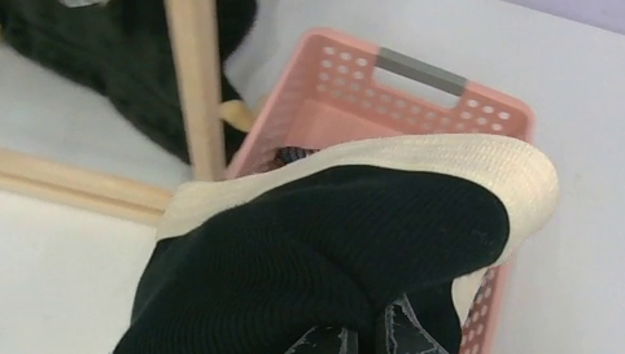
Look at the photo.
depth of the spot at <442, 226>: 14.4 centimeters
farther one between the spot at <26, 143> and the spot at <367, 20>: the spot at <367, 20>
viewer distance to the spot at <543, 342>: 44.5 centimeters
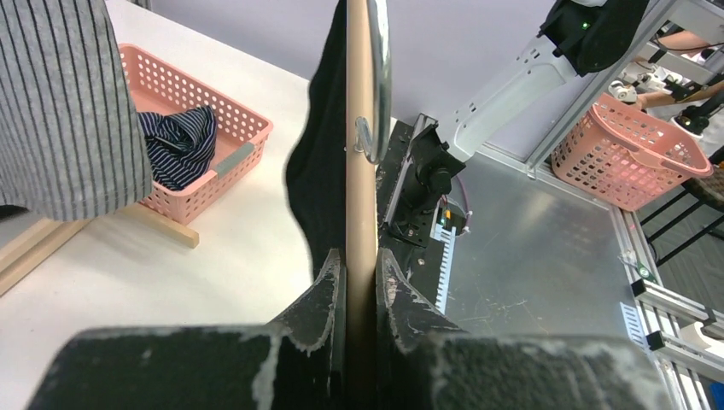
depth of the spot at <417, 96>: 87.7 centimeters
farther one between the spot at <269, 51> and the spot at <687, 327>: the spot at <269, 51>
viewer distance to the spot at <589, 143>: 81.0 centimeters
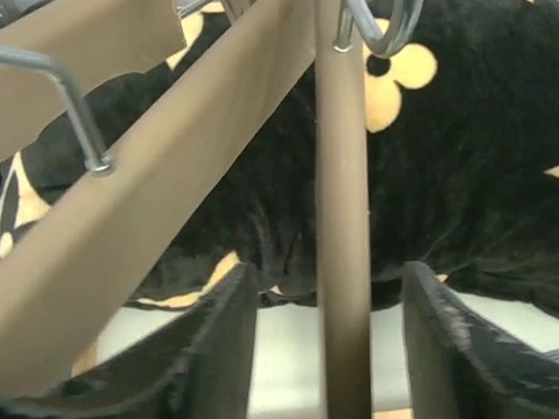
depth of the spot at <188, 283>: 51.4 centimeters
farther one between the spot at <291, 359> and the spot at <514, 234>: the spot at <291, 359>
viewer distance to the spot at <532, 252>: 51.5 centimeters
